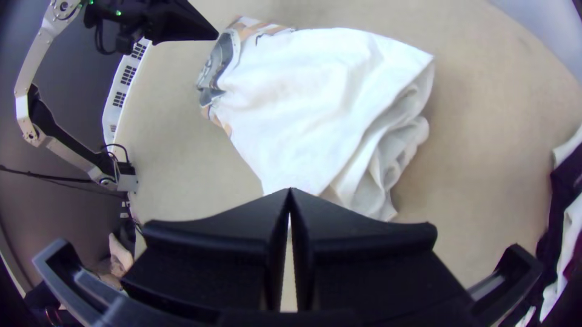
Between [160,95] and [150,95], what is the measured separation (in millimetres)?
78

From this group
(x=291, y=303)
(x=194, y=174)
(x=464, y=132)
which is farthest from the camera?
(x=194, y=174)

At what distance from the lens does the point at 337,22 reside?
0.253 metres

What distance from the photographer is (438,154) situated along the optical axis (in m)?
0.181

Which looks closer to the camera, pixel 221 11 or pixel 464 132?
pixel 464 132

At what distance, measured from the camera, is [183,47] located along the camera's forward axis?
42.5 centimetres

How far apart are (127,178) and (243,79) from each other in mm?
496

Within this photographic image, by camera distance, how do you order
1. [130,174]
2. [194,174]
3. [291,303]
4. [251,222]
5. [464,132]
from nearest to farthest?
[251,222] → [464,132] → [291,303] → [194,174] → [130,174]

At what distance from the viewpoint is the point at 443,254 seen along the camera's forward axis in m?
0.157

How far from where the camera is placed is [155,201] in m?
0.394

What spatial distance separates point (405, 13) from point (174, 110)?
45.6cm

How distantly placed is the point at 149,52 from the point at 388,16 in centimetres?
70.8

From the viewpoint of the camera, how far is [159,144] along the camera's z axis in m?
0.405

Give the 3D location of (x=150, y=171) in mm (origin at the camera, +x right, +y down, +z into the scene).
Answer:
(-340, 80, 415)

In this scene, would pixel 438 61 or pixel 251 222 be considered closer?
pixel 251 222

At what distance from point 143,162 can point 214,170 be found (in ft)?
0.951

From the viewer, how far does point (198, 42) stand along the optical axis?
396 mm

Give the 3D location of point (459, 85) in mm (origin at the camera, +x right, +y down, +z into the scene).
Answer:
(192, -61, 175)

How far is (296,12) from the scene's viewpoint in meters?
0.288

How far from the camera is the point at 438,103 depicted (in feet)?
0.610

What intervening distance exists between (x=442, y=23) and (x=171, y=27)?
333 millimetres

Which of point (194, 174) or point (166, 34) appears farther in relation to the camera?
point (194, 174)

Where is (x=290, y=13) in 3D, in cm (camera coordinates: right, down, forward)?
(-0.2, -20.2, 29.2)
